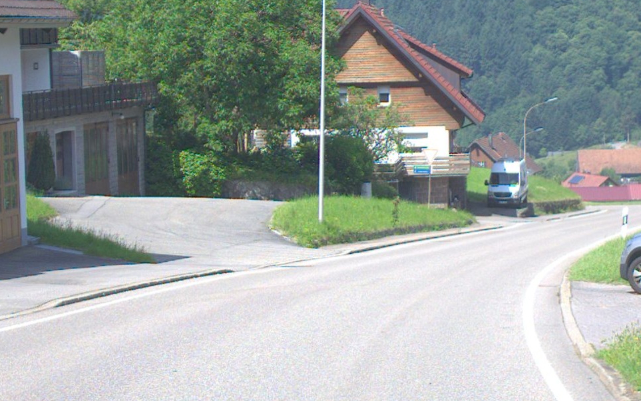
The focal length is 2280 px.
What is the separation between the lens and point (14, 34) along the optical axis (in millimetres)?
49382

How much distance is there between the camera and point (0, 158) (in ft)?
158

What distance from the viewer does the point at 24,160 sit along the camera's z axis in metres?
49.9

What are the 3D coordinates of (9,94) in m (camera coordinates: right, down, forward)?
(-6.76, -2.28, 49.55)

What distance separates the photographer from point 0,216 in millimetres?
48074

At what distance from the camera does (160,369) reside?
69.0ft

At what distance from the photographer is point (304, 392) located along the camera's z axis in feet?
61.0

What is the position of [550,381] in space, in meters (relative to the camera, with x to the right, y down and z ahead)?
(2.03, 1.58, 20.05)

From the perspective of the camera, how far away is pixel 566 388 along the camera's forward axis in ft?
63.5

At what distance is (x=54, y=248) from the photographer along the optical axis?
51465 mm

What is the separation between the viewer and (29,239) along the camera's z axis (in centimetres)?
5001
